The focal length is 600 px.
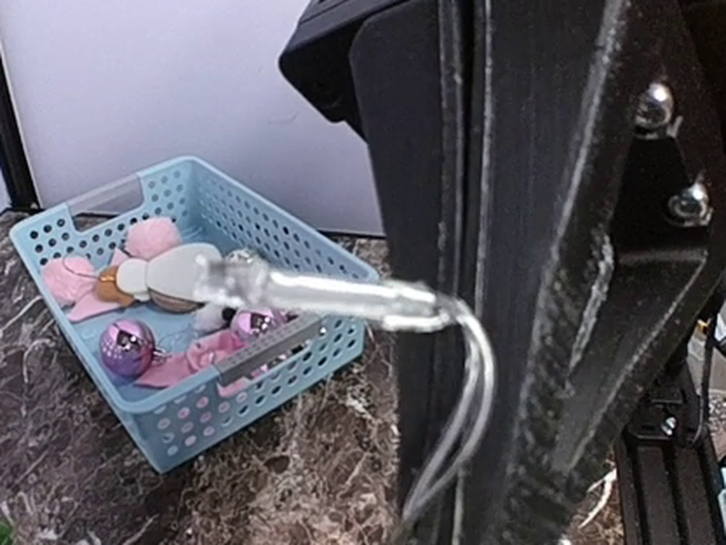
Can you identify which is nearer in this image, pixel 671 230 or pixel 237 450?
pixel 671 230

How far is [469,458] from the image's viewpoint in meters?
0.06

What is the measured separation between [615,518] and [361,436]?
0.19m

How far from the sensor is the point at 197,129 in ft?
2.20

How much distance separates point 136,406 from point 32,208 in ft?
1.89

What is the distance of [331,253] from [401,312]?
40.5 cm

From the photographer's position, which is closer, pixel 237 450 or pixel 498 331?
pixel 498 331

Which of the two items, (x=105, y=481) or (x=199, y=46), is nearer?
(x=105, y=481)

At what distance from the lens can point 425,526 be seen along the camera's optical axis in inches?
2.53

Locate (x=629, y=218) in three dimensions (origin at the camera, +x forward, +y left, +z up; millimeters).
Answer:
(91, -44, 9)

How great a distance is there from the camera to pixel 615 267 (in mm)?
95

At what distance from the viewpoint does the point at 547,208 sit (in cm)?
6.3

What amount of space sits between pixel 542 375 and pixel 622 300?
0.04 metres

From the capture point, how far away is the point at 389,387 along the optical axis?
45.8 centimetres

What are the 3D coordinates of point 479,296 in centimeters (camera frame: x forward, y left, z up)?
(6.6, -1.3, -0.3)

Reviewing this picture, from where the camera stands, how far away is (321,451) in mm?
407

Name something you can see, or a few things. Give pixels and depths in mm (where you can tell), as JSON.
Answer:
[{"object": "blue basket", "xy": [199, 430], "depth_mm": 384}, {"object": "clear tube", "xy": [319, 293]}]

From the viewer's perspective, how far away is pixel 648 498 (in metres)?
0.36
